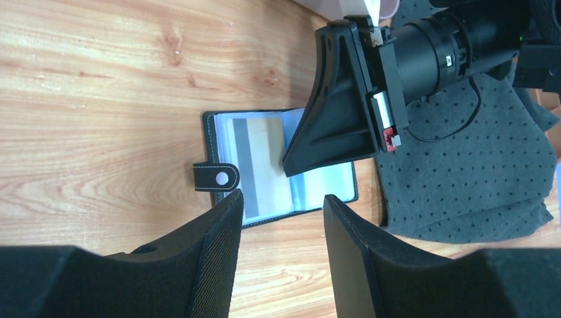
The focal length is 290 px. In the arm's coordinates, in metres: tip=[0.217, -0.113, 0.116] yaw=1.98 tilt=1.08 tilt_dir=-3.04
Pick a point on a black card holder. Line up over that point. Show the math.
Black card holder: at (207, 170)
Spot straight below the gripper: (221, 197)
Error right in the picture ~ -0.020 m
Error up in the picture ~ 0.020 m
Picture right, in the arm's axes = (cos(yaw), sin(yaw)) = (cos(1.98), sin(1.98)) = (-0.398, 0.917)
Picture up, in the arm's axes = (-sin(yaw), cos(yaw)) = (-0.917, -0.398)
Move = error right * picture right + error up * picture up = -0.020 * (-0.398, 0.917) + 0.020 * (-0.917, -0.398) = (-0.010, -0.026) m
Goal = tip + move = (0.217, -0.113) + (-0.010, -0.026) = (0.207, -0.139) m
Distance to move = sqrt((-0.010)**2 + (-0.026)**2) = 0.028 m
Lined up to begin with (within 0.02 m)? 0.028 >= 0.02, so no
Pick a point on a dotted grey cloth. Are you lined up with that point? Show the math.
Dotted grey cloth: at (466, 183)
Spot straight below the gripper: (221, 197)
Error right in the picture ~ 0.314 m
Error up in the picture ~ 0.023 m
Picture right, in the arm's axes = (cos(yaw), sin(yaw)) = (cos(1.98), sin(1.98)) = (-0.398, 0.917)
Picture up, in the arm's axes = (-sin(yaw), cos(yaw)) = (-0.917, -0.398)
Move = error right * picture right + error up * picture up = 0.314 * (-0.398, 0.917) + 0.023 * (-0.917, -0.398) = (-0.146, 0.279) m
Goal = tip + move = (0.217, -0.113) + (-0.146, 0.279) = (0.071, 0.166) m
Distance to move = sqrt((-0.146)**2 + 0.279**2) = 0.315 m
Lined up (within 0.02 m)? 0.315 >= 0.02, so no
